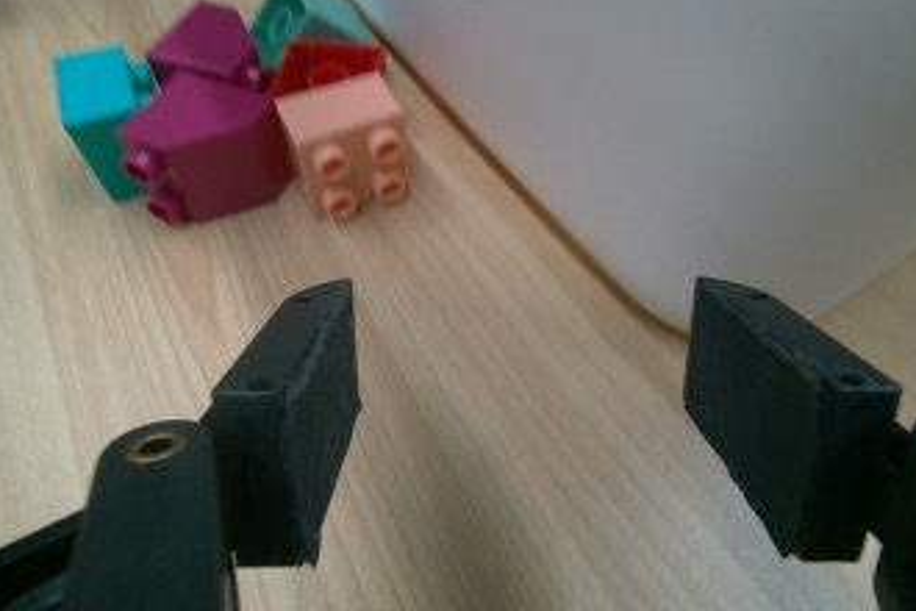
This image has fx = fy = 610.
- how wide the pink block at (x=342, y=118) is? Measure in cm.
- 3.1 cm
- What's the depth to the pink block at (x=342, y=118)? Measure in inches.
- 6.5 in
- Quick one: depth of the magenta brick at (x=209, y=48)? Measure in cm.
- 18.0 cm
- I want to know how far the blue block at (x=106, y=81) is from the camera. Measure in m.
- 0.169 m
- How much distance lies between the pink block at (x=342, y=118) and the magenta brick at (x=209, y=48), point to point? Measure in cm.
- 5.2 cm
